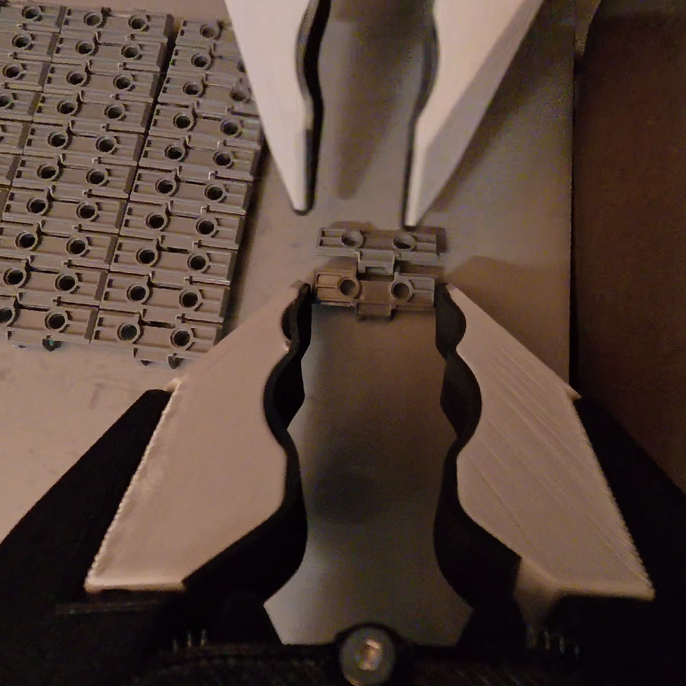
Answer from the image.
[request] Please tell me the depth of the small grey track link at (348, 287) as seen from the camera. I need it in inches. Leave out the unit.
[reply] 6.0
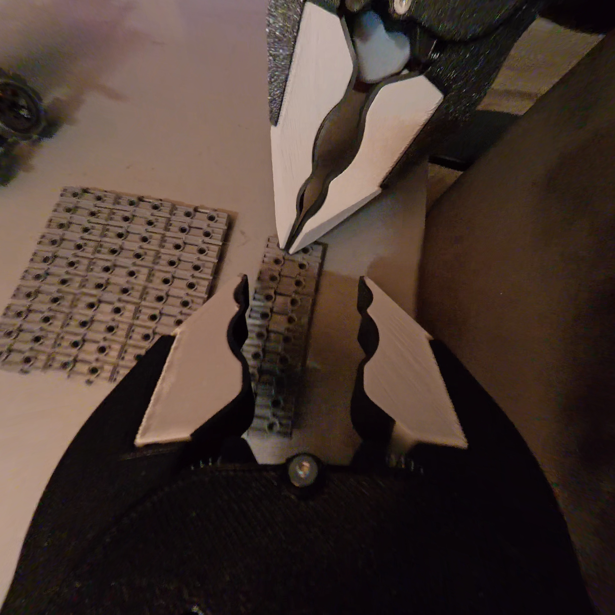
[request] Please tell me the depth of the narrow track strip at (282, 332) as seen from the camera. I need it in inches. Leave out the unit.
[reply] 6.2
